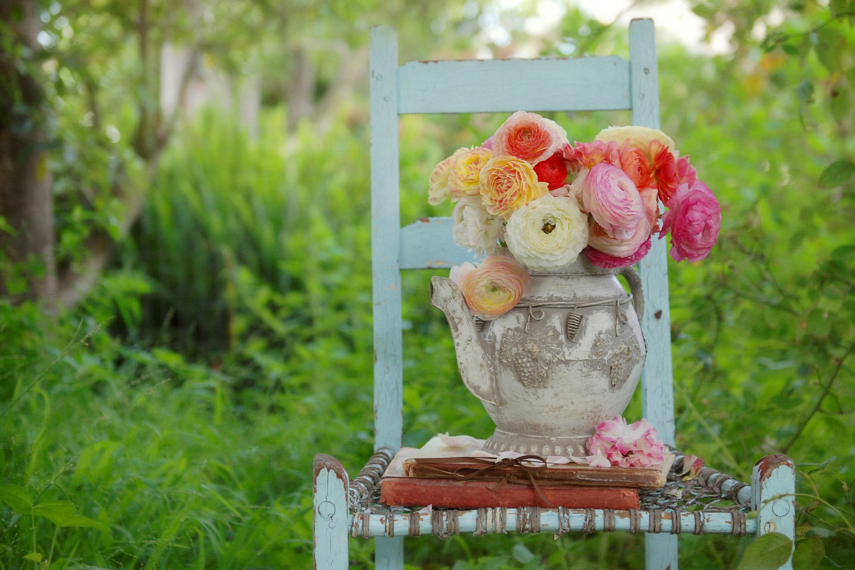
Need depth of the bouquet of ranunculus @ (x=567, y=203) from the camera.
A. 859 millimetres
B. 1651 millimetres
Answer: A
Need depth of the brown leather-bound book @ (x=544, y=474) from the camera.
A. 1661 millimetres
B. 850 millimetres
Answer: B
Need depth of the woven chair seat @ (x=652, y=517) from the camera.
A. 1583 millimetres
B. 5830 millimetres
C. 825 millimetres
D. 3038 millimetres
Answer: C
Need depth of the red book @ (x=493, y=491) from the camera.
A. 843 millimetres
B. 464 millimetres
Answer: A
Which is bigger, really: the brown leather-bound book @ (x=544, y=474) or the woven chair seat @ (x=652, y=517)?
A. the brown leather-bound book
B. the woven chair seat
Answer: B
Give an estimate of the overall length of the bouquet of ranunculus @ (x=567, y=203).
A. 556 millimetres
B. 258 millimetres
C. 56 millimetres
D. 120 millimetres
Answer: B
